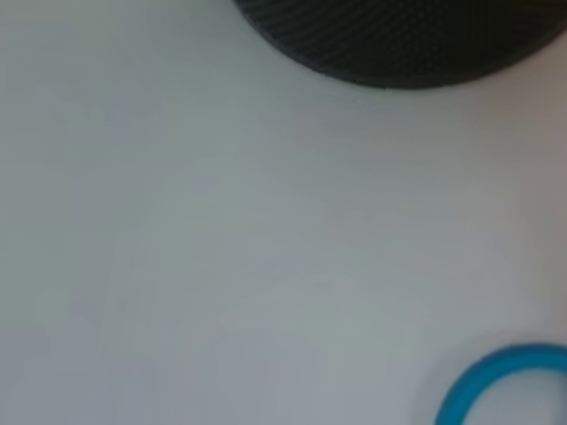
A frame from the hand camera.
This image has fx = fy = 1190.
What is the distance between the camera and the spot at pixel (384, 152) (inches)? ~8.5 inches.
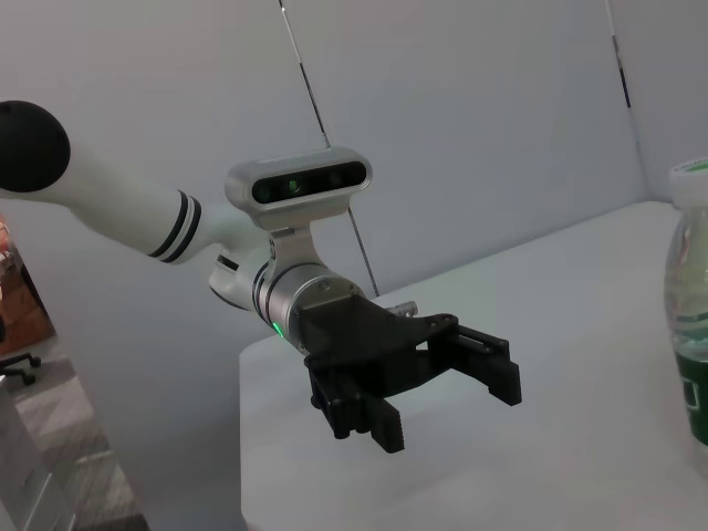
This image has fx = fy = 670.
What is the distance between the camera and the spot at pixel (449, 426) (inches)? ~20.6 inches.
